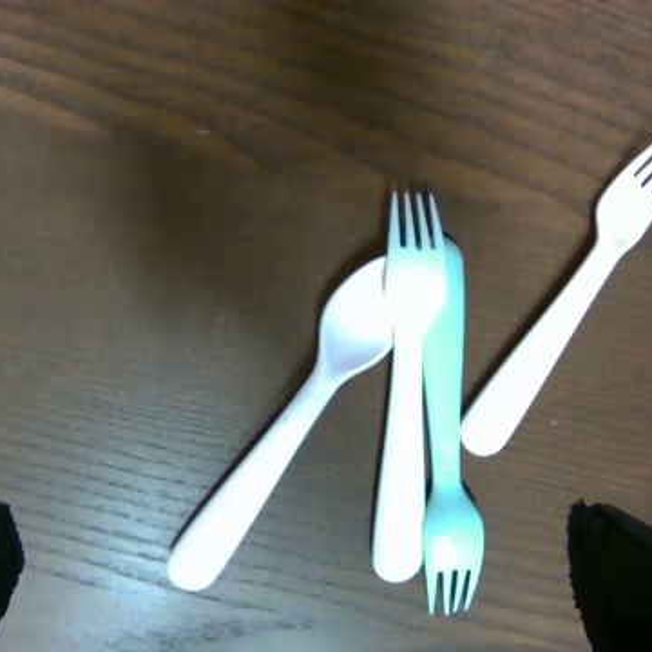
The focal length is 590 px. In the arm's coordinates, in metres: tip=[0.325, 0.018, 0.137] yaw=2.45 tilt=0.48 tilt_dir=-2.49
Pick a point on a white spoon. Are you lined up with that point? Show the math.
White spoon: pixel (267, 451)
Going straight down, the gripper lands at: (241, 412)
Gap right in the image ≈ 0.010 m
Gap up in the image ≈ -0.015 m
Image right, in the arm's axes = (cos(yaw), sin(yaw)) = (cos(2.45), sin(2.45)) = (-0.770, 0.638)
Image up, in the arm's axes = (-sin(yaw), cos(yaw)) = (-0.638, -0.770)
Move = gap right * image right + gap up * image up = 0.010 * (-0.770, 0.638) + (-0.015) * (-0.638, -0.770) = (0.002, 0.018) m
Goal = tip + move = (0.325, 0.018) + (0.002, 0.018) = (0.327, 0.036) m
Distance to move = sqrt(0.002^2 + 0.018^2) = 0.018 m
Lined up (within 0.02 m)? 0.018 < 0.02, so yes
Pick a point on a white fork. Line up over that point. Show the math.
White fork: pixel (401, 435)
Going straight down, the gripper lands at: (241, 412)
Gap right in the image ≈ 0.066 m
Gap up in the image ≈ -0.010 m
Image right, in the arm's axes = (cos(yaw), sin(yaw)) = (cos(2.45), sin(2.45)) = (-0.770, 0.638)
Image up, in the arm's axes = (-sin(yaw), cos(yaw)) = (-0.638, -0.770)
Move = gap right * image right + gap up * image up = 0.066 * (-0.770, 0.638) + (-0.010) * (-0.638, -0.770) = (-0.044, 0.050) m
Goal = tip + move = (0.325, 0.018) + (-0.044, 0.050) = (0.281, 0.068) m
Distance to move = sqrt((-0.044)^2 + 0.050^2) = 0.067 m
Lined up to begin with (within 0.02 m)? 0.067 >= 0.02, so no
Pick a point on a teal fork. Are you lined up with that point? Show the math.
Teal fork: pixel (446, 399)
Going straight down, the gripper lands at: (241, 412)
Gap right in the image ≈ 0.085 m
Gap up in the image ≈ 0.005 m
Image right, in the arm's axes = (cos(yaw), sin(yaw)) = (cos(2.45), sin(2.45)) = (-0.770, 0.638)
Image up, in the arm's axes = (-sin(yaw), cos(yaw)) = (-0.638, -0.770)
Move = gap right * image right + gap up * image up = 0.085 * (-0.770, 0.638) + 0.005 * (-0.638, -0.770) = (-0.069, 0.050) m
Goal = tip + move = (0.325, 0.018) + (-0.069, 0.050) = (0.256, 0.068) m
Distance to move = sqrt((-0.069)^2 + 0.050^2) = 0.085 m
Lined up (within 0.02 m)? 0.085 >= 0.02, so no
